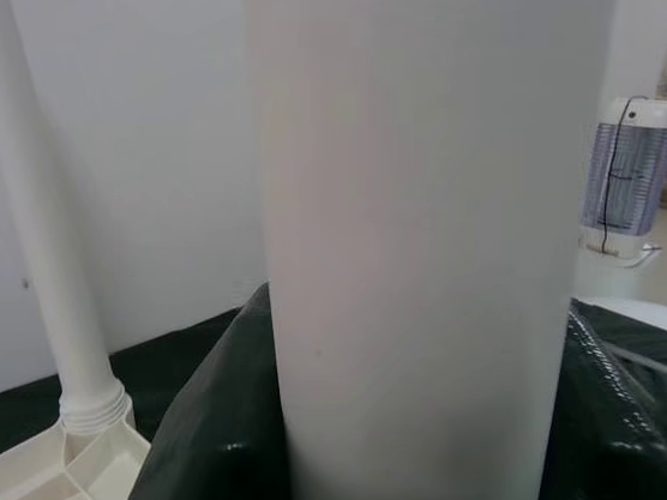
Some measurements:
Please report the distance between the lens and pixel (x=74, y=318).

41.6 centimetres.

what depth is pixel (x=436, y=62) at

5.3 centimetres.

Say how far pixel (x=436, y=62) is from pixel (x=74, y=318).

43.4 centimetres.

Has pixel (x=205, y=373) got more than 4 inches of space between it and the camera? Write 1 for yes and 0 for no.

0

